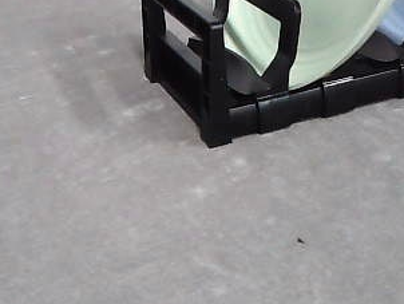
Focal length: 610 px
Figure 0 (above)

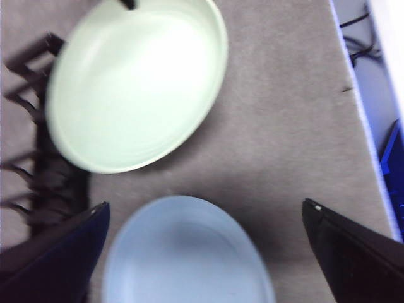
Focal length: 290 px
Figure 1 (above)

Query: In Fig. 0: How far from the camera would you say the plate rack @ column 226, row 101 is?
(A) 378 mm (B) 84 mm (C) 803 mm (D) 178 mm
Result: A
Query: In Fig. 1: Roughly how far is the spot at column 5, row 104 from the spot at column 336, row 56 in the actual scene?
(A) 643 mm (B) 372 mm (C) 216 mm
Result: A
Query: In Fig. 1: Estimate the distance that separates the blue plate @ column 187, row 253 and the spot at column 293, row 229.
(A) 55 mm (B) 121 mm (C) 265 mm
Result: B
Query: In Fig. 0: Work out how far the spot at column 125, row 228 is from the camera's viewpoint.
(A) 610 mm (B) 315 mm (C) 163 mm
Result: B
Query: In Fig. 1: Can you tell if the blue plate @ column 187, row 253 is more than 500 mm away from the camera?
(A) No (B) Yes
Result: A
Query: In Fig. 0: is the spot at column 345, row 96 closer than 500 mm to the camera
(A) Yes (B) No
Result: A
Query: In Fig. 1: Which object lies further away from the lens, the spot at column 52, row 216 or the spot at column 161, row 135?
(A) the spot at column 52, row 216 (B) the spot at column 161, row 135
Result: A
